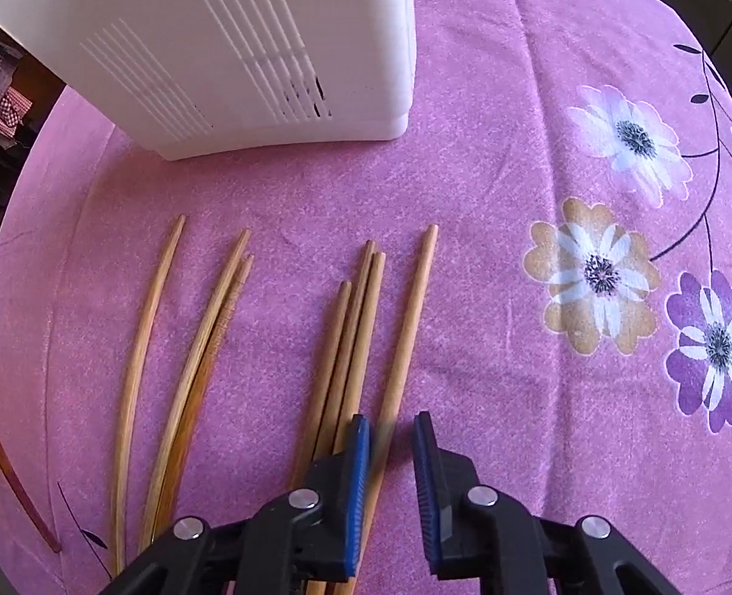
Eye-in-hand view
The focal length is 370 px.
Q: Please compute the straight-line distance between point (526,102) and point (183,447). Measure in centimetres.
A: approx 21.7 centimetres
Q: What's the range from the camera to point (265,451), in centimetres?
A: Depth: 12.9 centimetres.
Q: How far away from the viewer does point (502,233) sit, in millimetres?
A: Close to 135 millimetres.
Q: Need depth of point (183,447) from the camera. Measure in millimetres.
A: Estimated at 132 millimetres.
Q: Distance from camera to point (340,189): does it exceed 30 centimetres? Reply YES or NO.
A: NO
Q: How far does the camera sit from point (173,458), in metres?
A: Maybe 0.130 metres.
